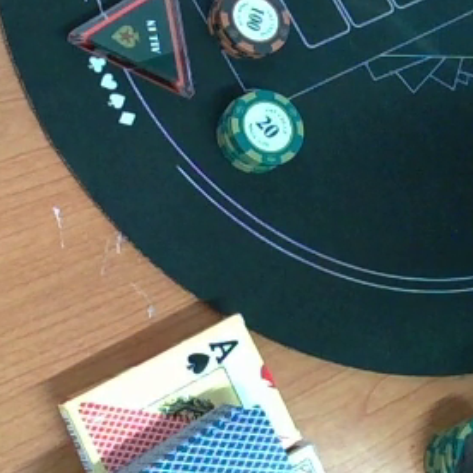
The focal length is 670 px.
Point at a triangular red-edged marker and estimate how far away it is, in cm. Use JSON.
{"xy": [139, 33], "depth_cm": 35.1}
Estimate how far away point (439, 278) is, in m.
0.371
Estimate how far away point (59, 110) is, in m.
0.336
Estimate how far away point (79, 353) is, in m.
0.313
